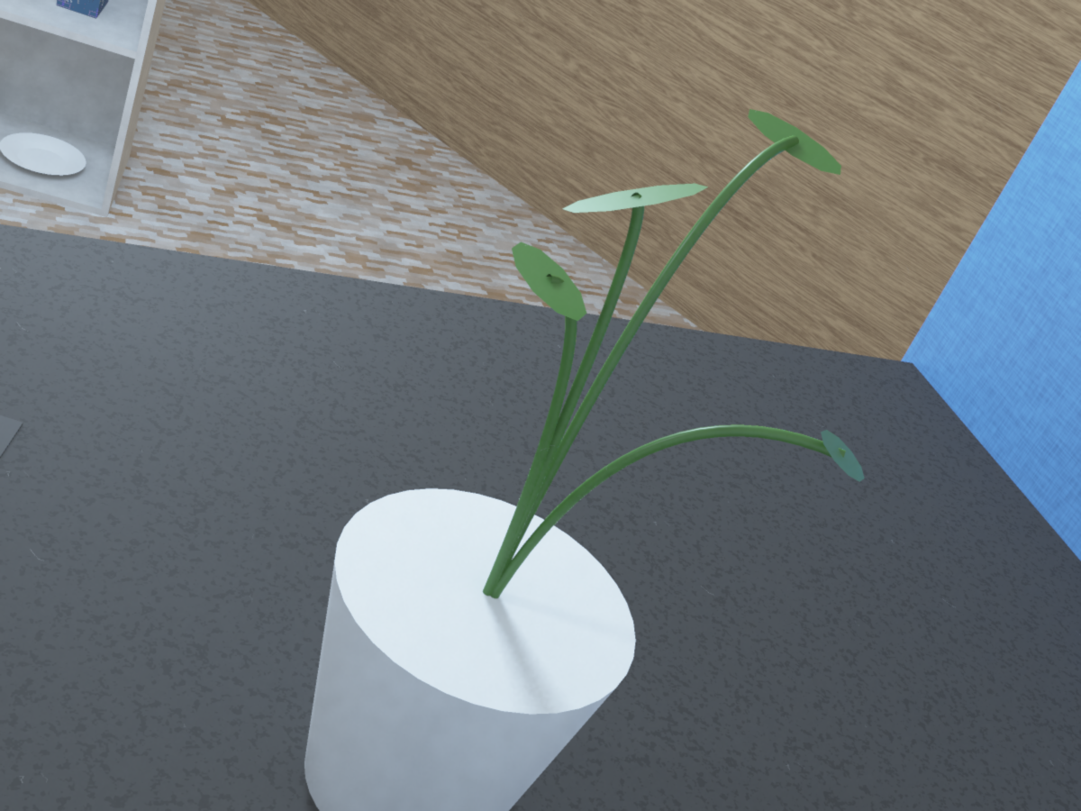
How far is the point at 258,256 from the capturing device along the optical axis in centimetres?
260.7

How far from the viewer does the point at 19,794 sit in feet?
1.698

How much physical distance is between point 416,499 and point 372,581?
0.188ft

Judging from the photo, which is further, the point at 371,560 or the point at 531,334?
the point at 531,334

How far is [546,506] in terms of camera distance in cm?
78.5

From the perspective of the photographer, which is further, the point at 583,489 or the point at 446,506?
the point at 446,506

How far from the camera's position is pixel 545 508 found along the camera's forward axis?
2.570ft

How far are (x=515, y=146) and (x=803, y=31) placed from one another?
0.756m

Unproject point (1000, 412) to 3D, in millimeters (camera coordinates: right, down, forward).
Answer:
(338, 5, 1039)

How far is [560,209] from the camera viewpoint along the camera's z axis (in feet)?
10.444

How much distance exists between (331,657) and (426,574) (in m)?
0.046

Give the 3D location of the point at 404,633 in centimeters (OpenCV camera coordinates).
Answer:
(-4.8, 8.0, 50.0)

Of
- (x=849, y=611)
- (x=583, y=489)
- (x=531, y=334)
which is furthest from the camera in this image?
(x=531, y=334)

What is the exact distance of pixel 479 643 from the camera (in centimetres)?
50.9

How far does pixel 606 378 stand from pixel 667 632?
0.276 m

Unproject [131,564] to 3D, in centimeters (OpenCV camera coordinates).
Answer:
(-18.3, 7.1, 63.3)

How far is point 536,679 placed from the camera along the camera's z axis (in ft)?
1.655

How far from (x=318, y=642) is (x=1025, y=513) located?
1.848 feet

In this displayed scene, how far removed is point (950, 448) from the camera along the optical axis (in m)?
1.028

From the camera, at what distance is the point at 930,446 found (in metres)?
1.019

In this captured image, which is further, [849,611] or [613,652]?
[849,611]

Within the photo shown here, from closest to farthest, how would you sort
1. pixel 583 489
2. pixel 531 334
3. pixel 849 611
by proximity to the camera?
pixel 583 489
pixel 849 611
pixel 531 334

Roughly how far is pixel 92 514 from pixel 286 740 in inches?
5.89
